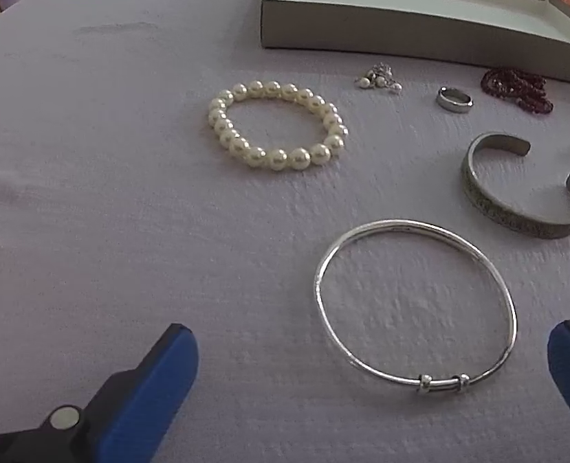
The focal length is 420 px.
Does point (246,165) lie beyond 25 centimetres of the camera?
nope
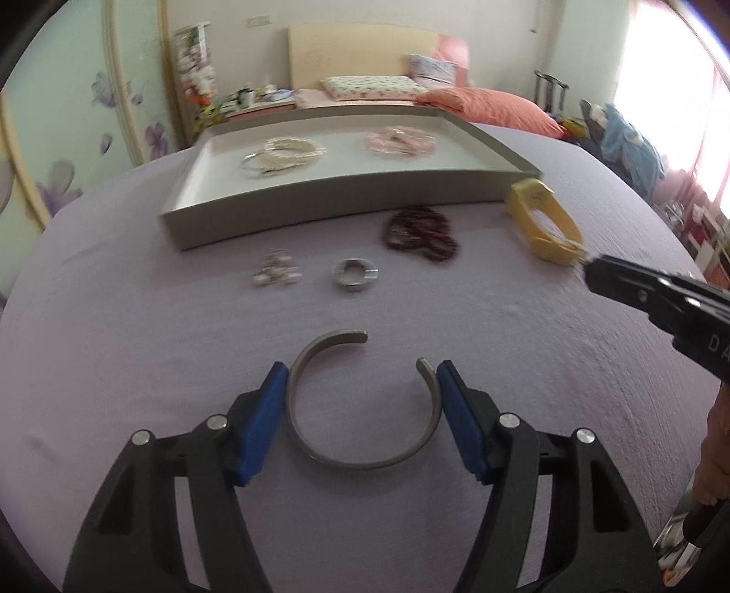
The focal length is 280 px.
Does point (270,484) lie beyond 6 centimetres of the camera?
yep
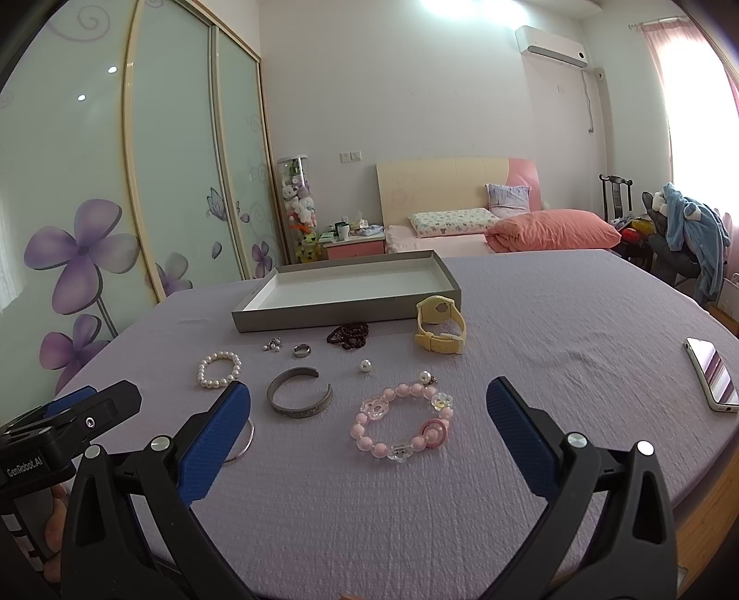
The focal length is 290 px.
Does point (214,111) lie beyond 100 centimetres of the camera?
yep
